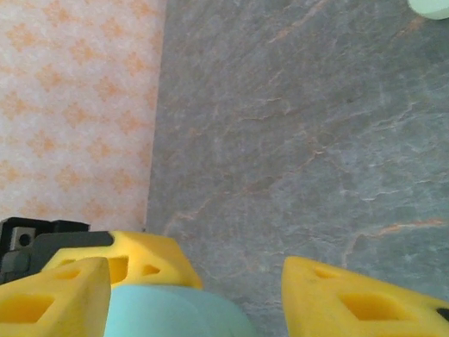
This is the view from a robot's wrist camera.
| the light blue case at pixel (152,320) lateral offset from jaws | 1.4 cm to the left. |
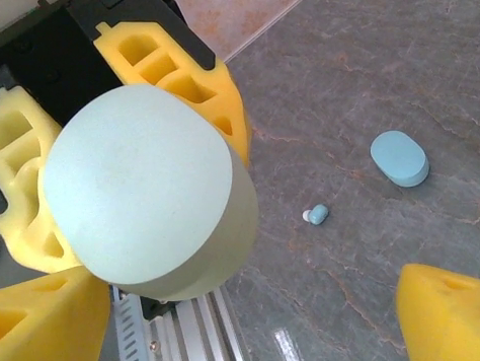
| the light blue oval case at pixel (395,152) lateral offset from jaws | 13.7 cm to the right. |
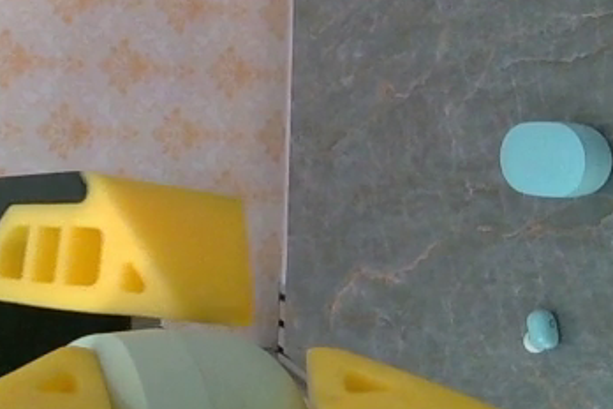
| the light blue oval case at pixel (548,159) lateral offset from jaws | 17.5 cm to the right. |
